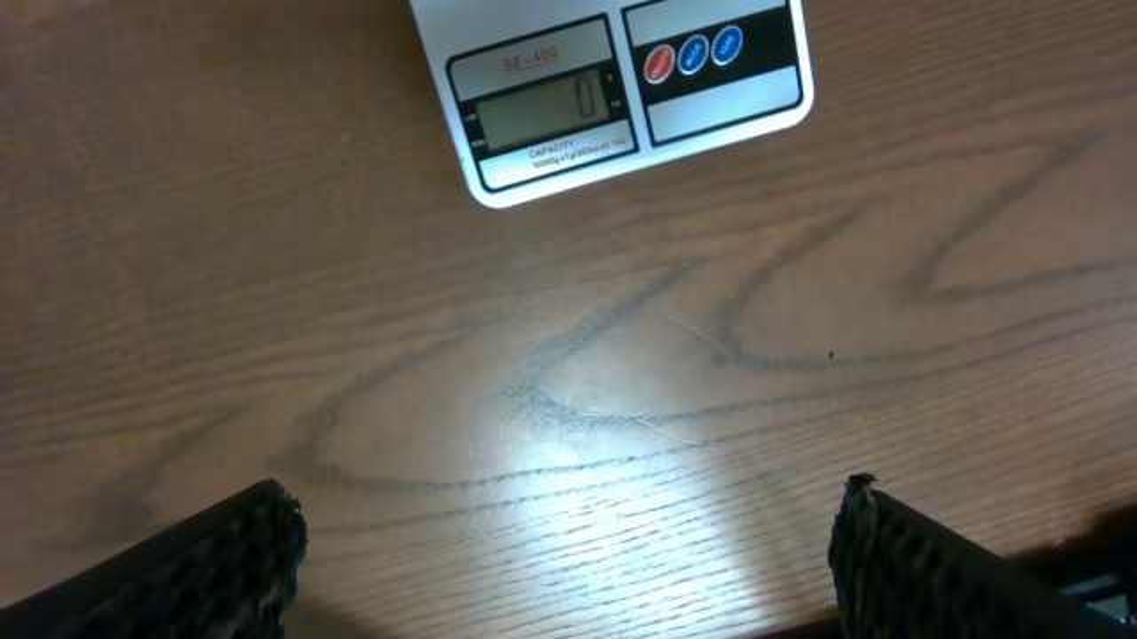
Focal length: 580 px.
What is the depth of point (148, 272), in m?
0.256
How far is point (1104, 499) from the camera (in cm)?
29.2
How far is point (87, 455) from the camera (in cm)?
26.8
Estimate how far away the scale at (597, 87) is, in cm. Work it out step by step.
Physical span ≈ 15.3 cm
Edge pixels: (443, 103), (811, 103)
Span in the image = 811 − 443 = 368 px
Distance = focal length × physical span / span in the image = 580 × 15.3 / 368 = 24.1 cm
